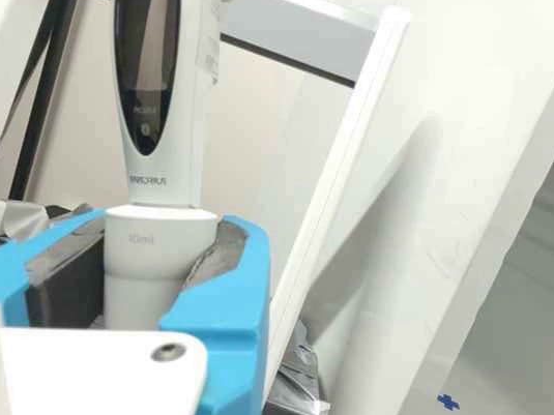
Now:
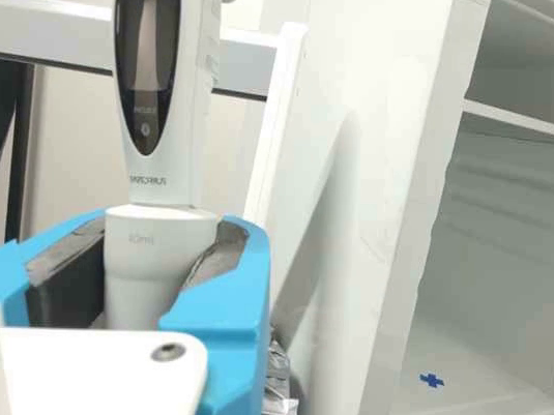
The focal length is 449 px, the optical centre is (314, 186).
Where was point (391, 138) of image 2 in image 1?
[482, 151]
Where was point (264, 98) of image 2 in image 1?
[352, 83]
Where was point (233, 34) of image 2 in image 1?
[331, 10]
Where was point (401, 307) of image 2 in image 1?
[456, 330]
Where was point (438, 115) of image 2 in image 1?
[542, 136]
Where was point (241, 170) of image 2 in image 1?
[283, 150]
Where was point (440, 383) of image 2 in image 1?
[455, 406]
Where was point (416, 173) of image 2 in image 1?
[506, 193]
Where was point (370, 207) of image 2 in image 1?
[440, 219]
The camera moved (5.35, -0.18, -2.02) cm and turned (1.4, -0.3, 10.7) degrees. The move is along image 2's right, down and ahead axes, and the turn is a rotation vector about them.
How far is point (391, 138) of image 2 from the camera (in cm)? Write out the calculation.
Same point in image 1: (482, 151)
Lens distortion: small
With the camera's turn undone = (482, 151) rotated by (-1.4, 0.3, -10.7) degrees = (476, 131)
Disparity in x = 476 - 391 = 85 px
Pixels from centre = 476 - 314 = 162 px
Depth = (focal length · move right - pixels from centre · move ahead) / disparity = (449 · 5.35 - 162 · (-2.02)) / 85 = (2402.15 - (-327.24)) / 85 = 2729.39 / 85 = 32.1 cm
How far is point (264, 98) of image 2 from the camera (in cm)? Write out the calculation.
Same point in image 1: (352, 83)
Lens distortion: small
With the camera's turn undone = (352, 83) rotated by (-1.4, 0.3, -10.7) degrees = (335, 89)
Disparity in x = 335 - 264 = 71 px
Pixels from centre = 335 - 314 = 21 px
Depth = (focal length · move right - pixels from centre · move ahead) / disparity = (449 · 5.35 - 21 · (-2.02)) / 71 = (2402.15 - (-42.42)) / 71 = 2444.57 / 71 = 34.4 cm
